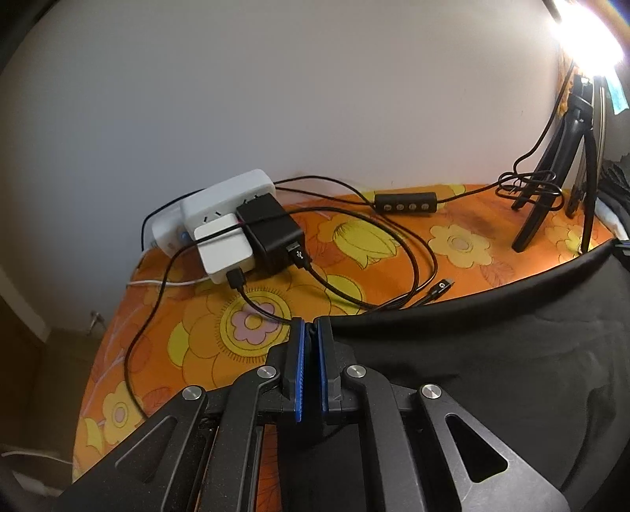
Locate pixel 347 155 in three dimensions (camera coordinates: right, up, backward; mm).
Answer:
(44, 124, -260)

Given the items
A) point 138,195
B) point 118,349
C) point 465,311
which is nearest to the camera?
point 465,311

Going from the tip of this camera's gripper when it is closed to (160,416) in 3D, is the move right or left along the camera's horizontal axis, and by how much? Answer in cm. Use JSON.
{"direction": "left", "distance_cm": 4.4}

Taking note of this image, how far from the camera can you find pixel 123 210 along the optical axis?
0.286 m

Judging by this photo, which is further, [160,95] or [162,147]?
[162,147]

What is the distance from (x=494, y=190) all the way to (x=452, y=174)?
0.077 meters

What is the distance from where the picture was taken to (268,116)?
8.89 inches

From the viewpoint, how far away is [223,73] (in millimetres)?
186

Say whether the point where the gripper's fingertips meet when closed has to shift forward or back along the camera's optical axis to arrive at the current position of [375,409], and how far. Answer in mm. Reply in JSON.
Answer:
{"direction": "back", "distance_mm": 73}

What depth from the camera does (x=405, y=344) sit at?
0.442 ft

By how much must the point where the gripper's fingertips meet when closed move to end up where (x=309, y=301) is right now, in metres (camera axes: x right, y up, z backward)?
(0.000, 0.004, -0.062)

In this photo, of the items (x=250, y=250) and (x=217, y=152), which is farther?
(x=217, y=152)

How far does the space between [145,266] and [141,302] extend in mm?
66

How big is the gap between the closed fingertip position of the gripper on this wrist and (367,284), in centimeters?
8.1

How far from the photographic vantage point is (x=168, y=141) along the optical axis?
23.0cm

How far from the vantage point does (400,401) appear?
0.209 feet

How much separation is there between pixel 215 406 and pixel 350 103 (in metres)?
0.276

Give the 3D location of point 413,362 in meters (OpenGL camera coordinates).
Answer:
(0.064, -0.062, -0.131)

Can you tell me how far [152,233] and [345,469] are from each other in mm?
294

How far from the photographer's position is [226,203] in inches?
8.41

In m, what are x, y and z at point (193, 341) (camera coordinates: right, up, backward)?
(-0.099, -0.067, -0.181)

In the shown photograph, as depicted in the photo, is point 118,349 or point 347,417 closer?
point 347,417

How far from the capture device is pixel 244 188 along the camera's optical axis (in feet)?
0.716

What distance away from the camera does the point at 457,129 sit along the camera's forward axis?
228 mm

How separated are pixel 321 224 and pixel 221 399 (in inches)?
8.53

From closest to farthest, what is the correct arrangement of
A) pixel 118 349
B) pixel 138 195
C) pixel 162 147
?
pixel 118 349 < pixel 162 147 < pixel 138 195

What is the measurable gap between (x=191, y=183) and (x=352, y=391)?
297mm
